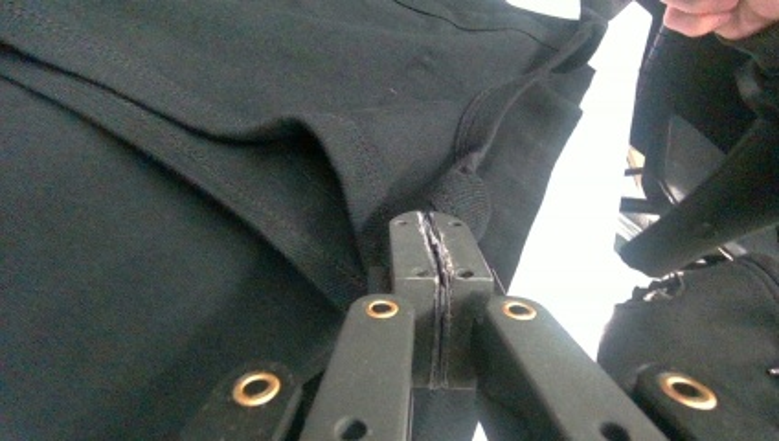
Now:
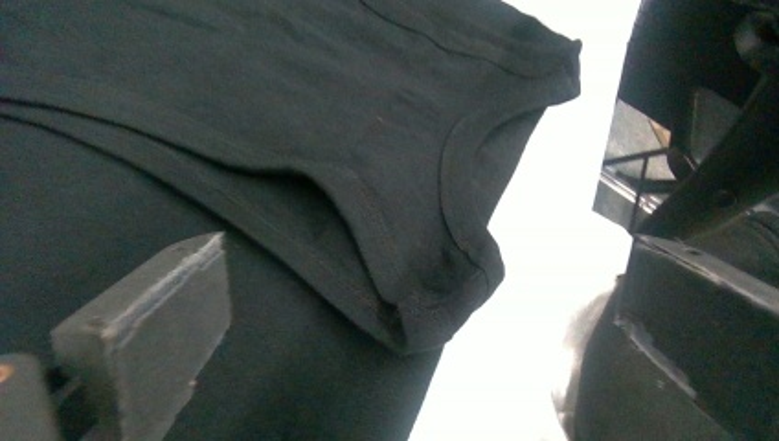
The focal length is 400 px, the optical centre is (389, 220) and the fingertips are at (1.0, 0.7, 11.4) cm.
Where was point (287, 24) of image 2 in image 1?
[296, 3]
